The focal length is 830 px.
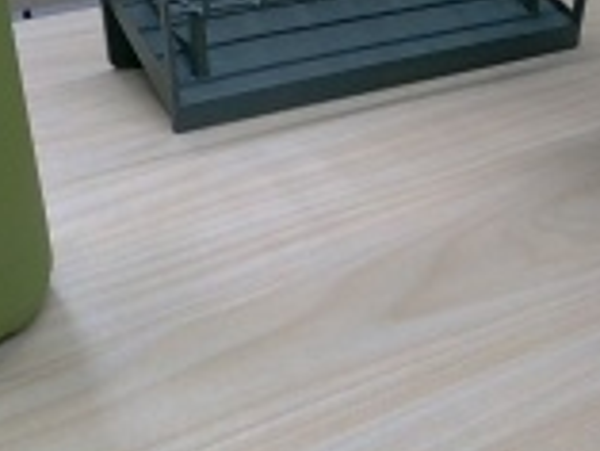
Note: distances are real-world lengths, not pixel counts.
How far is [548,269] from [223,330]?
10.6cm

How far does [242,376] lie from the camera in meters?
0.224

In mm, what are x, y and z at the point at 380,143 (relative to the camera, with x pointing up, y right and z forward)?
(34, 33, 351)

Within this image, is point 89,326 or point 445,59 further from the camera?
point 445,59

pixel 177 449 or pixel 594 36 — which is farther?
pixel 594 36

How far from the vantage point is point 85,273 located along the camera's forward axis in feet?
0.869

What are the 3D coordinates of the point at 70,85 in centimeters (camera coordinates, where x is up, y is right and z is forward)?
(6.9, -11.5, 40.7)

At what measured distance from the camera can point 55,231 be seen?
0.287m

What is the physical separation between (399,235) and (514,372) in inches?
2.91

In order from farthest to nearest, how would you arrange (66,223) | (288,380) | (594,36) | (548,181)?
(594,36), (548,181), (66,223), (288,380)

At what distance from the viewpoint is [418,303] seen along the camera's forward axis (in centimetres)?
25.4

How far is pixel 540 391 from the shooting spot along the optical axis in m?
0.220

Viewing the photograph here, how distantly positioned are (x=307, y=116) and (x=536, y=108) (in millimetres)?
104

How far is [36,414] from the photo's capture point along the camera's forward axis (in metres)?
0.208

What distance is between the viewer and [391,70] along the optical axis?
39.8 centimetres

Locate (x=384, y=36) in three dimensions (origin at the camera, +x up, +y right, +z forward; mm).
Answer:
(92, 40, 411)

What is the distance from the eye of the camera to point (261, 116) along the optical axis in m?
0.374

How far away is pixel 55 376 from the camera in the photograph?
222 mm

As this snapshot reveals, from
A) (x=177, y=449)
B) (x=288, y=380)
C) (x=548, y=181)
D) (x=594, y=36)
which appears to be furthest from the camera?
(x=594, y=36)

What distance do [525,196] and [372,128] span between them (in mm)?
80

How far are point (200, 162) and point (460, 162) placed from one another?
4.07 inches

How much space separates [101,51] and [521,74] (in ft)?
0.730

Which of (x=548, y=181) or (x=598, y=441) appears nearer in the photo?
(x=598, y=441)
